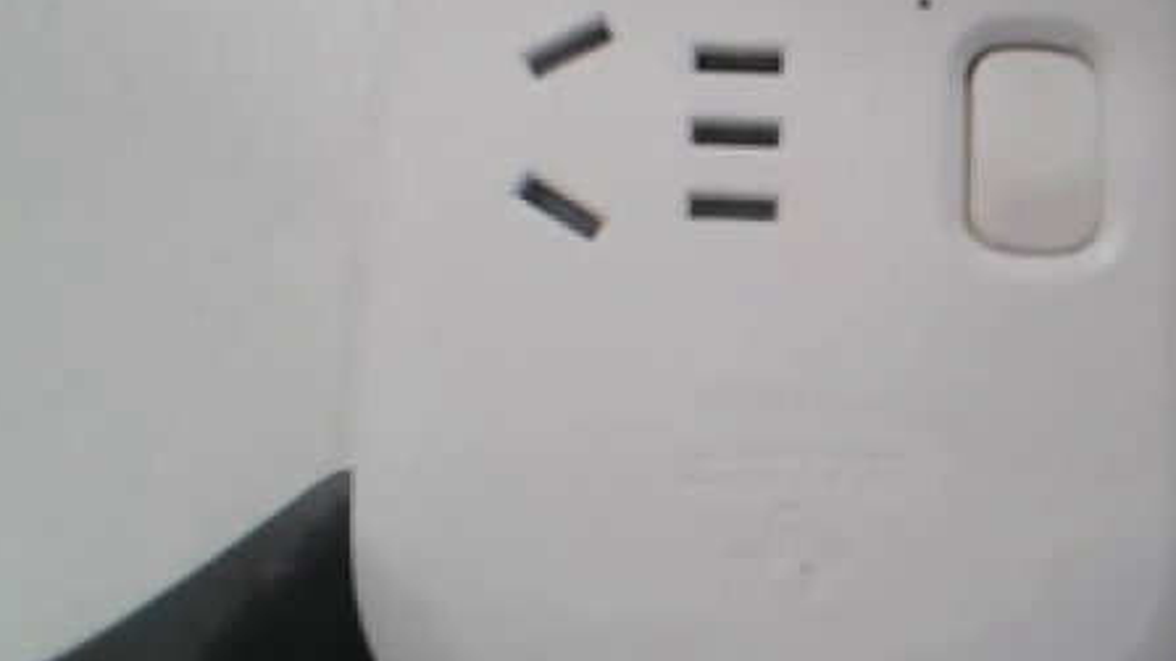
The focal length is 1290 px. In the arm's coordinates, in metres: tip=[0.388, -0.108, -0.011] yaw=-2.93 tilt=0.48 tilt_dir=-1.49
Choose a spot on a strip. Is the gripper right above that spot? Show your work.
Strip: at (793, 354)
Spot straight below the gripper: (792, 613)
Gap right in the picture ≈ -0.001 m
Gap up in the picture ≈ 0.023 m
Picture right, in the arm's axes = (cos(yaw), sin(yaw)) = (cos(-2.93), sin(-2.93)) = (-0.978, -0.210)
Picture up, in the arm's axes = (-sin(yaw), cos(yaw)) = (0.210, -0.978)
Move = gap right × picture right + gap up × picture up = -0.001 × (-0.978, -0.210) + 0.023 × (0.210, -0.978) = (0.006, -0.022) m
Goal = tip + move = (0.388, -0.108) + (0.006, -0.022) = (0.394, -0.130) m
Length of the move = √(0.006² + (-0.022)²) = 0.023 m
Lined up (within 0.02 m)? 0.023 ≥ 0.02, so no
